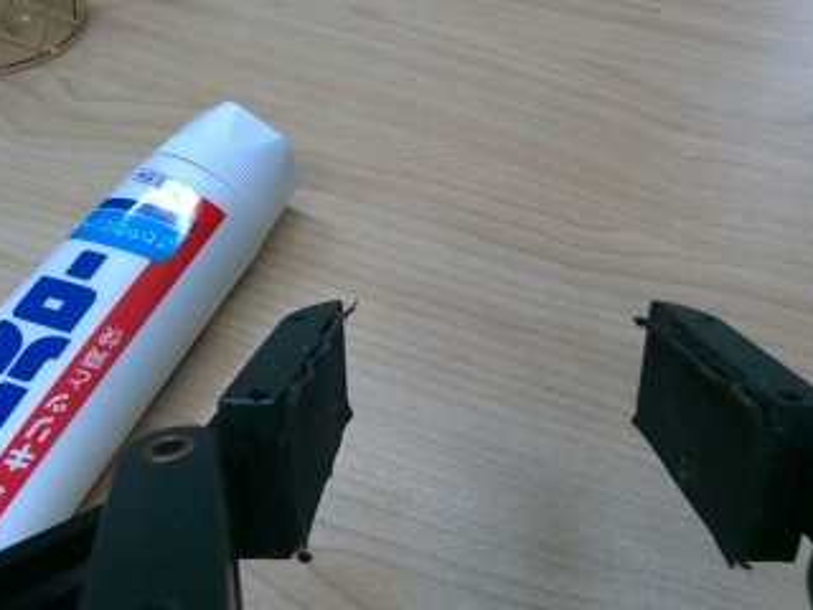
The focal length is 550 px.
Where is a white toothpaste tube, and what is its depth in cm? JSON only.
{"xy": [100, 331], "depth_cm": 13.0}
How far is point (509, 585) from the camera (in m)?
0.128
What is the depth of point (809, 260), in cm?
18.4
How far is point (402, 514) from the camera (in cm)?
13.7
